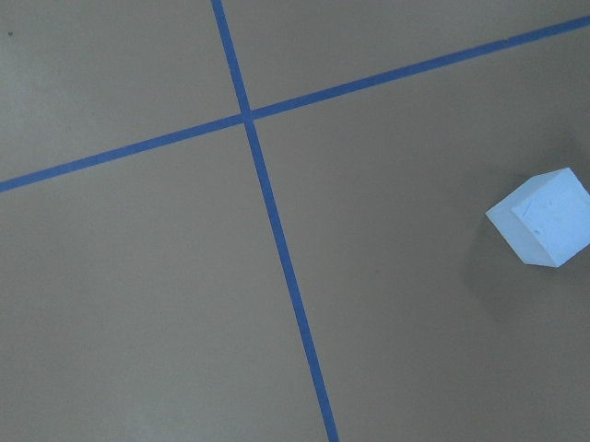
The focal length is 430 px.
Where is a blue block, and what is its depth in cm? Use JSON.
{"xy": [544, 218], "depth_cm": 35.6}
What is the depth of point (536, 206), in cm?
35.8
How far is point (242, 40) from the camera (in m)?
0.429
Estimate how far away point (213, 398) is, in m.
0.423
